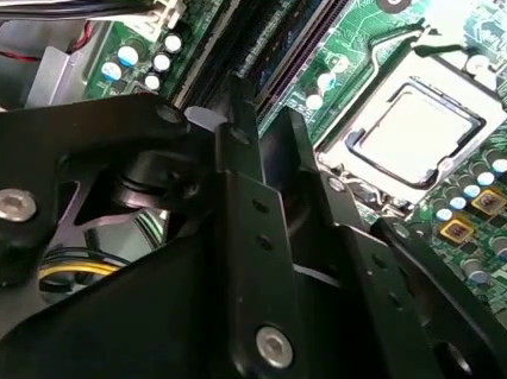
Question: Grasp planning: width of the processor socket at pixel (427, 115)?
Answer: 5.4cm

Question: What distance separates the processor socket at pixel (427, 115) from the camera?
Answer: 17.3cm

